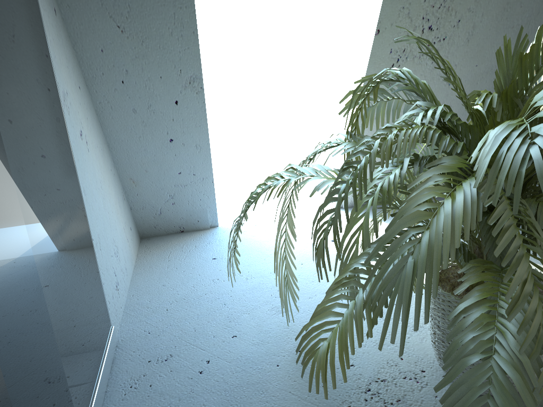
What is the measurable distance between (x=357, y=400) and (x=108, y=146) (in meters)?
1.39

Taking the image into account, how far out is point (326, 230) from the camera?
0.90 m

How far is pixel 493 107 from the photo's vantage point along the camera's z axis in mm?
951

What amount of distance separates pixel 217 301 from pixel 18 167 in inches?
38.8

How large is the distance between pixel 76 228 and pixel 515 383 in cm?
110

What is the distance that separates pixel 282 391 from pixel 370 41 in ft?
4.34

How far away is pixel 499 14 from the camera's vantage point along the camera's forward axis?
72.1 inches

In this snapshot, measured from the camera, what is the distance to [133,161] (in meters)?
2.06

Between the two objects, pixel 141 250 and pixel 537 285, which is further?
pixel 141 250

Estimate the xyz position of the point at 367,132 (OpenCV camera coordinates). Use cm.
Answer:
(45, -34, 222)

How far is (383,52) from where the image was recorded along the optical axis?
1863mm

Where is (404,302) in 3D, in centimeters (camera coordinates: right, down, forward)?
(22, 16, 78)

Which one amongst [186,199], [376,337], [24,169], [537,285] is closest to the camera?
[537,285]

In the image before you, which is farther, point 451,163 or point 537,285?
point 451,163

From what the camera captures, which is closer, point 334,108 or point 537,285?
point 537,285

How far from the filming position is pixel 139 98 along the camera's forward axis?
1798 mm

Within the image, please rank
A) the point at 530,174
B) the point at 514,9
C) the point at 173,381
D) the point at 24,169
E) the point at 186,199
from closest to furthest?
the point at 24,169, the point at 530,174, the point at 173,381, the point at 514,9, the point at 186,199

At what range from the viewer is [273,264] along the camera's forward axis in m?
2.04

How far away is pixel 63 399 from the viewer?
998 millimetres

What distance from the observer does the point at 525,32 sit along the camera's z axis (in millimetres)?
1931

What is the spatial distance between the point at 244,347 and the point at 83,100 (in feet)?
3.26

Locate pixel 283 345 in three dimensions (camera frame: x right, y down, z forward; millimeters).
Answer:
(37, 439, 1456)

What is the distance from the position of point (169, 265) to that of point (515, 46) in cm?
165
